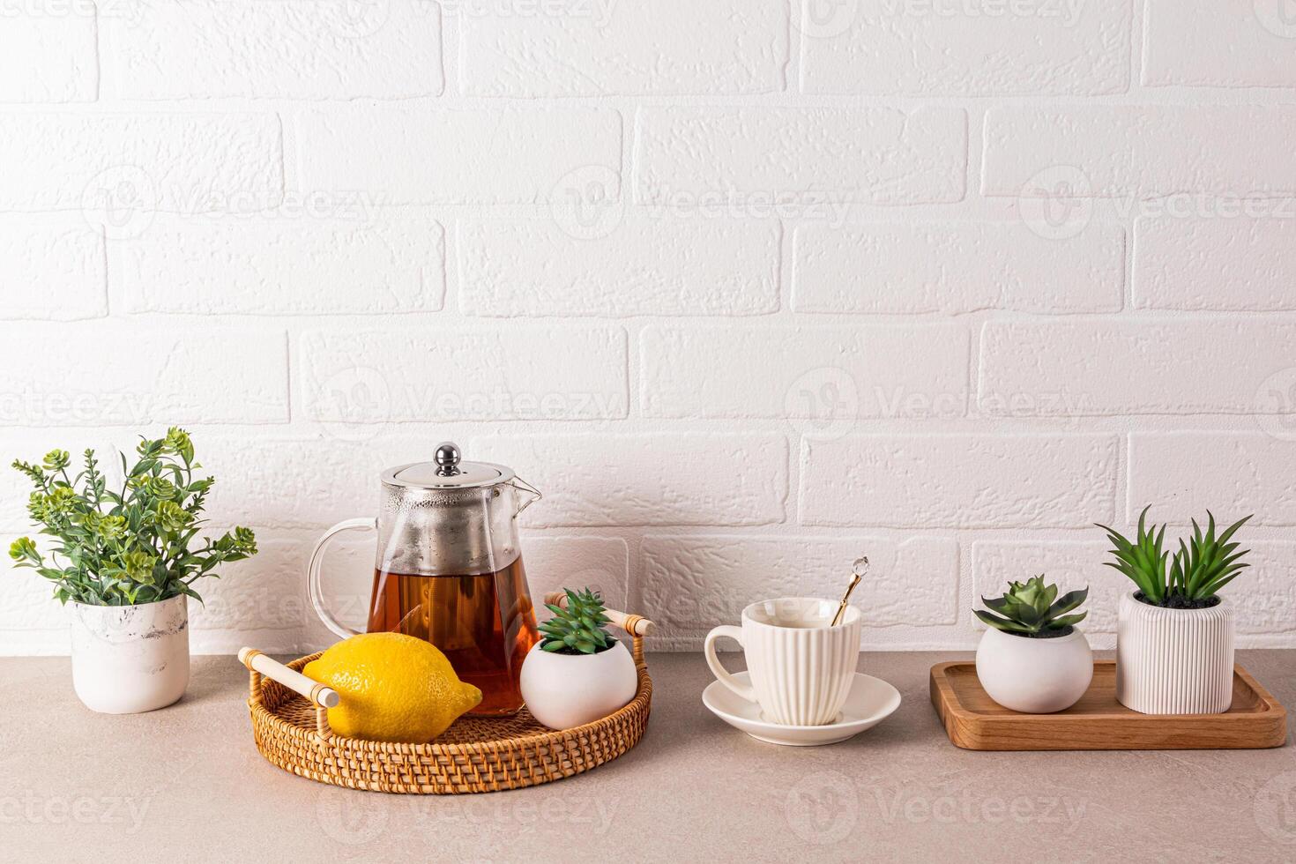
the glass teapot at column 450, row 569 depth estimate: 1.25 metres.
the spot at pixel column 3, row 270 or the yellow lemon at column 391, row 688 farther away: The spot at pixel column 3, row 270.
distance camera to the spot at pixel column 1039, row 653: 1.20 metres.
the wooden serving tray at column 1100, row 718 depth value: 1.20 metres.
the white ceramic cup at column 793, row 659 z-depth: 1.19 metres.
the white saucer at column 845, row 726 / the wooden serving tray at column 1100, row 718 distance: 0.17 metres.
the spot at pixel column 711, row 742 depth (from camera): 1.22 metres.
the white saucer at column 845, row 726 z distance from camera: 1.19 metres.
